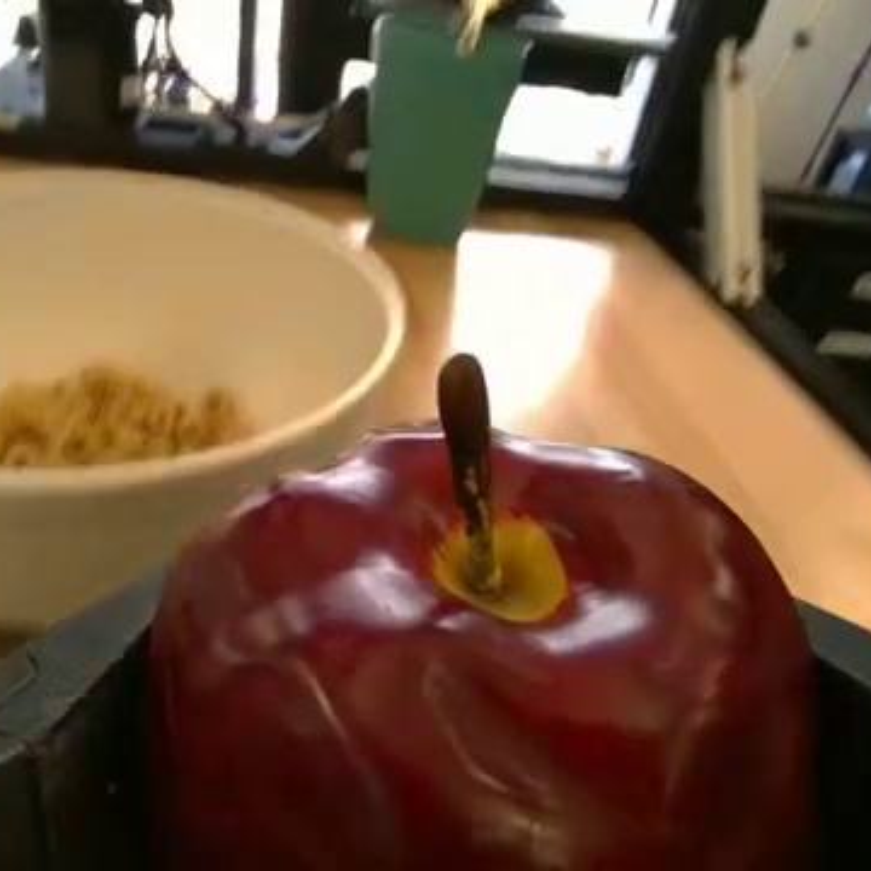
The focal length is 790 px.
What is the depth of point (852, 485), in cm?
29.9
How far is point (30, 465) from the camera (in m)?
0.204
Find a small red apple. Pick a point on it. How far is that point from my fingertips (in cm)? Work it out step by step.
Where the fingertips would meet: at (435, 580), depth ≈ 11.0 cm
Small red apple: at (477, 654), depth ≈ 6.2 cm
Forward = object depth − fingertip depth = 6.2 − 11.0 = -4.8 cm
Right of the fingertips ≈ -0.1 cm
Down from the fingertips ≈ -0.2 cm
Straight-line distance = √(forward² + right² + down²) = √((-4.8)² + (-0.1)² + (-0.2)²) = 4.8 cm
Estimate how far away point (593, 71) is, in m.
0.825
